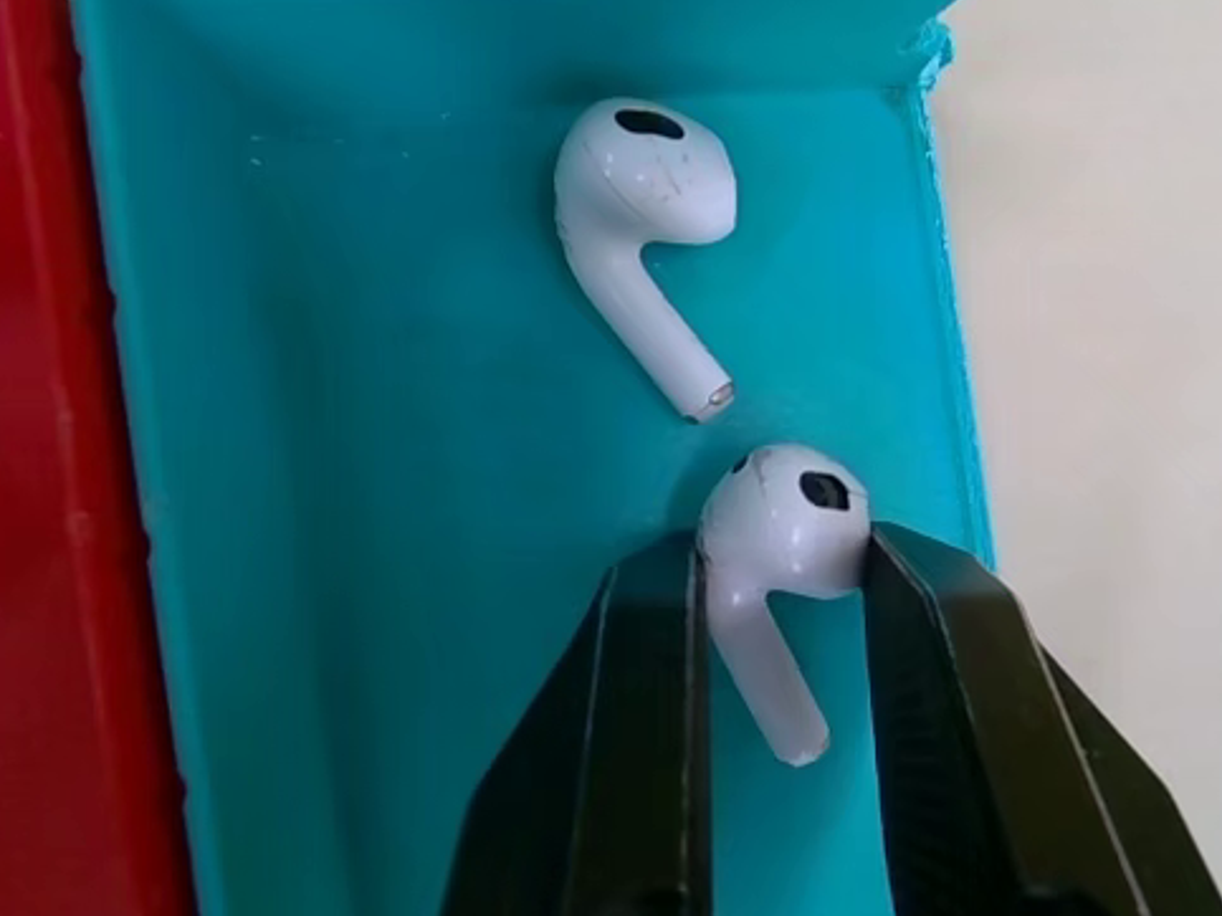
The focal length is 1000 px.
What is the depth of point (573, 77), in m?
0.104
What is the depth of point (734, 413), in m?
0.113
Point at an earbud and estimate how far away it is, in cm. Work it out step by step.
Position in the image: (788, 514)
Opposite edges: (749, 709), (801, 446)
Apparent span = √((801 − 749)² + (709 − 446)²) = 268 px
True span ≈ 2.6 cm
Depth = focal length × true span / apparent span = 1000 × 2.6 / 268 = 9.7 cm
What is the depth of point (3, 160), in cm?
8.9
